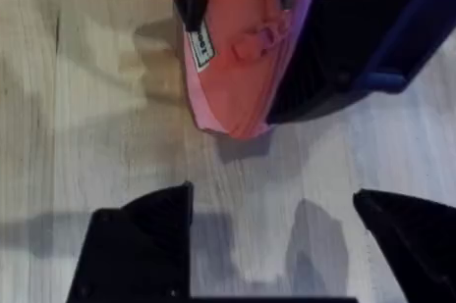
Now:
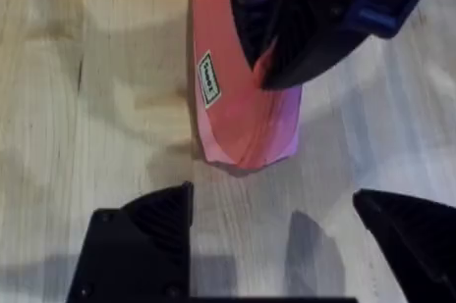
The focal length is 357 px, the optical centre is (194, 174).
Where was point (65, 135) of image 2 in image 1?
[44, 101]
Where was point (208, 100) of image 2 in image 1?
[201, 63]
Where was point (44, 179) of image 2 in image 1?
[24, 149]
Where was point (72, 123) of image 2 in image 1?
[51, 87]
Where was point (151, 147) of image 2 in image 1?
[138, 113]
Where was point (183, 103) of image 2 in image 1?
[171, 64]
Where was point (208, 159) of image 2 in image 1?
[200, 126]
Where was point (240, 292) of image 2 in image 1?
[232, 262]
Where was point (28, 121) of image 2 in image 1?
[3, 85]
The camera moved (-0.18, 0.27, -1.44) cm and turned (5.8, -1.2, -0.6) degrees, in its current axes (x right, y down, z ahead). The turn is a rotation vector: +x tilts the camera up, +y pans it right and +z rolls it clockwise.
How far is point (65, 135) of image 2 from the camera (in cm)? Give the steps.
Match in image 1: (44, 101)
Lens distortion: small
Without the rotation = (44, 101) rotated by (-5.8, 1.2, 0.6) degrees = (56, 137)
Parallax in x = 56 − 65 = -9 px, too small to triangulate
Depth by eye ≈ 27.9 cm
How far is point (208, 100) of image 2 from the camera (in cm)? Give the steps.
Match in image 1: (201, 63)
Lens distortion: small
Without the rotation = (201, 63) rotated by (-5.8, 1.2, 0.6) degrees = (209, 102)
Parallax in y = 102 − 100 = 2 px, too small to triangulate
Depth by eye ≈ 26.3 cm
